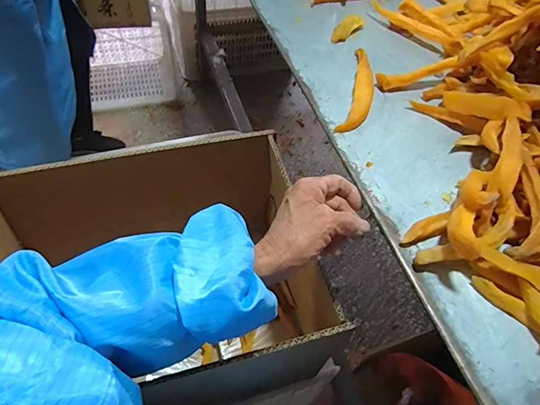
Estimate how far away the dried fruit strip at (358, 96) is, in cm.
50.0
